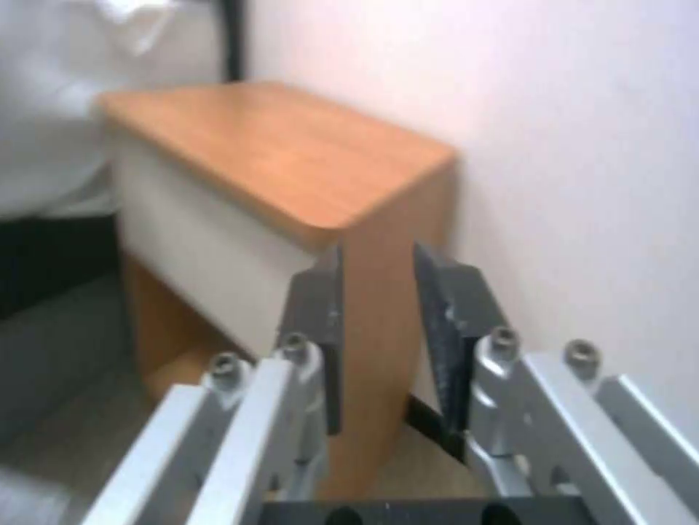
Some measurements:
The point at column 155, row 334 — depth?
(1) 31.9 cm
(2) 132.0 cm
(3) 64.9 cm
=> 3
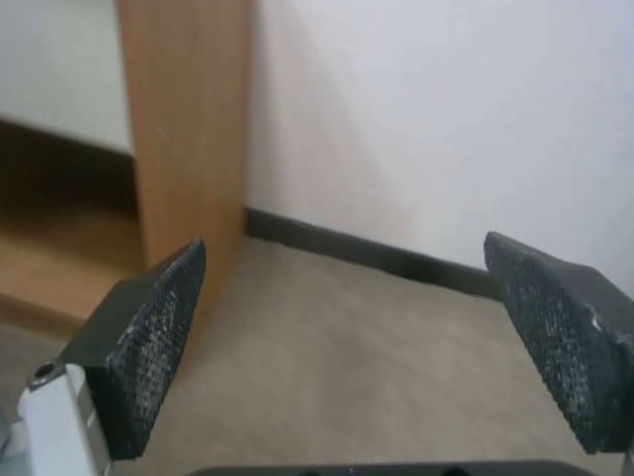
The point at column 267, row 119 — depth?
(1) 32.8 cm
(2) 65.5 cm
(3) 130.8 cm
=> 2
